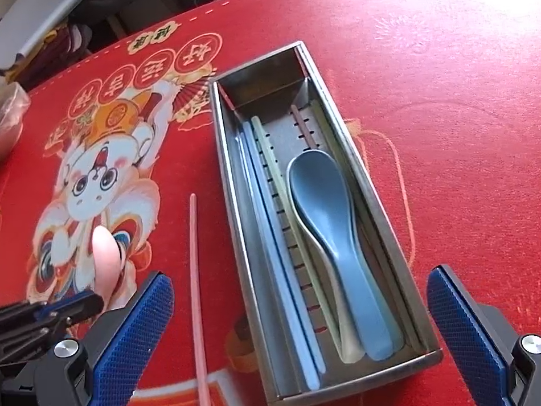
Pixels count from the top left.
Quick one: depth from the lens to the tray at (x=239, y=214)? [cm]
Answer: I'd say 23.2 centimeters.
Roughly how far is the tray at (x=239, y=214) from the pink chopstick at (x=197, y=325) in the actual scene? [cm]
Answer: Roughly 9.0 centimeters.
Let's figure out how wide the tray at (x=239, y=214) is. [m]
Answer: About 0.095 meters, judging by the image.
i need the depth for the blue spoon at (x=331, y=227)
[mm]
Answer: It's 225 millimeters away.
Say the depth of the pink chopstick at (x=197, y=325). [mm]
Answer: 235 millimeters from the camera.
